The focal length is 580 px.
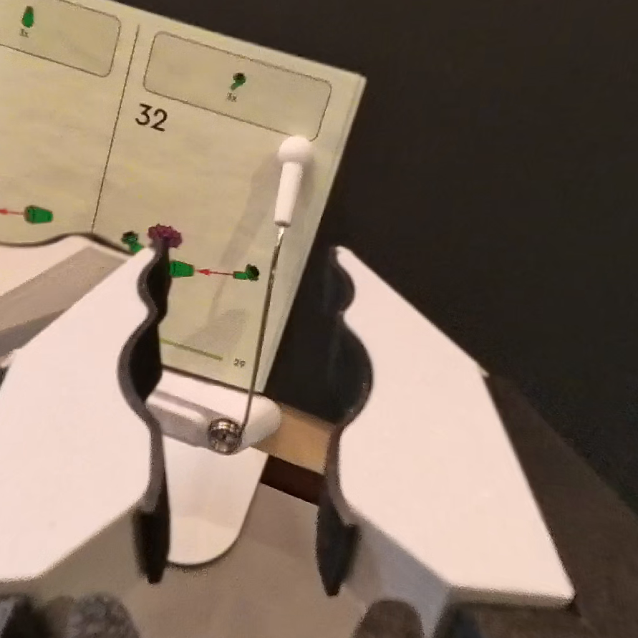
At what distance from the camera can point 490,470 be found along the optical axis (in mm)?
80

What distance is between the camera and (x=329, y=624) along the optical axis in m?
0.290

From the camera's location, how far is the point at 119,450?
0.076m

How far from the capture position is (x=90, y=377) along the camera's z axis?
87 mm

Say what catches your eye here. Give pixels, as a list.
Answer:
- wire page clip (293, 171)

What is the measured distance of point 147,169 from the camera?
0.170 metres

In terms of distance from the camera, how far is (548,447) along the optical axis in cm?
8.5

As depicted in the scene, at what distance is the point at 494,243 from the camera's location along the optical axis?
0.564 feet

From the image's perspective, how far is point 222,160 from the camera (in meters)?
0.169
